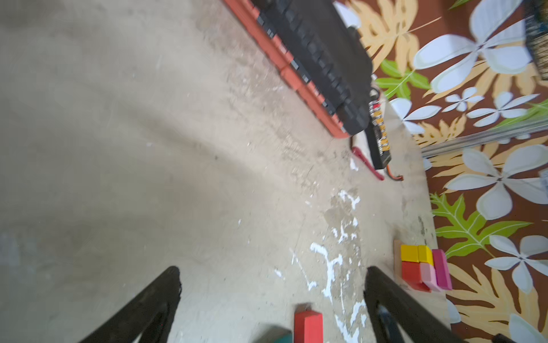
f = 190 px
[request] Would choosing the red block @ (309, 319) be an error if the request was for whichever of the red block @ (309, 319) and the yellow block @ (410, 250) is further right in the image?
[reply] Yes
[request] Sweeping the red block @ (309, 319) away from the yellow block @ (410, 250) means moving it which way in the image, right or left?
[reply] Left
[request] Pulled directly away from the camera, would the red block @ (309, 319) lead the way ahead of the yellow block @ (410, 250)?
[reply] No
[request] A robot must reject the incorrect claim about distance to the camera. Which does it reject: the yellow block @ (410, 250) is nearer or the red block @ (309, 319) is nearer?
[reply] The yellow block is nearer
